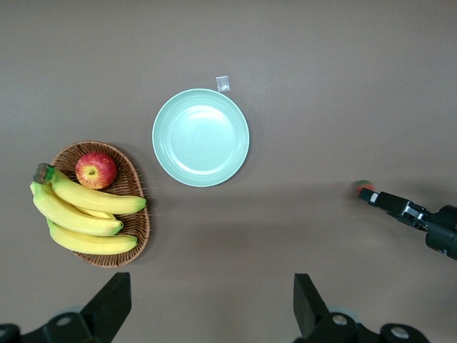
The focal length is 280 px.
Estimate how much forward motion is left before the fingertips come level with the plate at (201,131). 42.5 centimeters
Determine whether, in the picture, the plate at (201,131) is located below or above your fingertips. above
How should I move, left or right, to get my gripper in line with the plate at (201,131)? left
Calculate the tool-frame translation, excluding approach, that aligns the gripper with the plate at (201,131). left: 5.2 centimeters, then up: 11.5 centimeters
